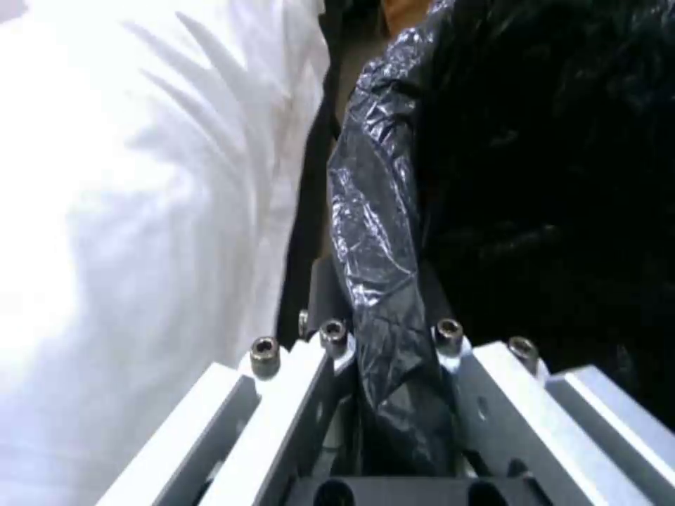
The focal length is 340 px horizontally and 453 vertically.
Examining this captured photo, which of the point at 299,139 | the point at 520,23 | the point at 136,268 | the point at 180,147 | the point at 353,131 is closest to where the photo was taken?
the point at 353,131

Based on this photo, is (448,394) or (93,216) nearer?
(448,394)

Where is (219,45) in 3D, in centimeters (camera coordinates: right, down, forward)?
(-11.7, -15.6, 34.6)

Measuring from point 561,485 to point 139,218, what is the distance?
0.774 ft

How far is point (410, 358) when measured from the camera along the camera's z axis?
0.089 m

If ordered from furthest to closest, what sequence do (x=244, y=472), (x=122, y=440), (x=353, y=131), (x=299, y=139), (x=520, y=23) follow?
(x=299, y=139), (x=122, y=440), (x=520, y=23), (x=353, y=131), (x=244, y=472)

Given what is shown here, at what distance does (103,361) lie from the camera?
176 mm

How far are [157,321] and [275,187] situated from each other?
0.695ft

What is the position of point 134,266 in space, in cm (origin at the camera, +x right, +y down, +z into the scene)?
(-12.2, 0.7, 20.7)

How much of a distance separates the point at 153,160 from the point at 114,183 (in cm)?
3.6

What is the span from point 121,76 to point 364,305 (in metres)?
0.248

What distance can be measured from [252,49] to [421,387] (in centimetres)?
38.5

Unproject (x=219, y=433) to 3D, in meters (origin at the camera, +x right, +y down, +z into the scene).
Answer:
(-0.026, 0.031, 0.075)

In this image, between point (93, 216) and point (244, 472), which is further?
point (93, 216)

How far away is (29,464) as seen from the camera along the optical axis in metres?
0.145

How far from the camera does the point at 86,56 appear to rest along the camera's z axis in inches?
9.42

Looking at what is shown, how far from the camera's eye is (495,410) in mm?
77

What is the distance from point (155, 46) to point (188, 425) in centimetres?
28.6

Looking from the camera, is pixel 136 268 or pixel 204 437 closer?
pixel 204 437

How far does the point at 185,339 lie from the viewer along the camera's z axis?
0.222 meters

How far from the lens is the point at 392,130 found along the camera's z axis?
0.119 m

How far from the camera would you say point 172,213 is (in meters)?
0.243

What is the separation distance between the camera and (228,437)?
3.08 inches
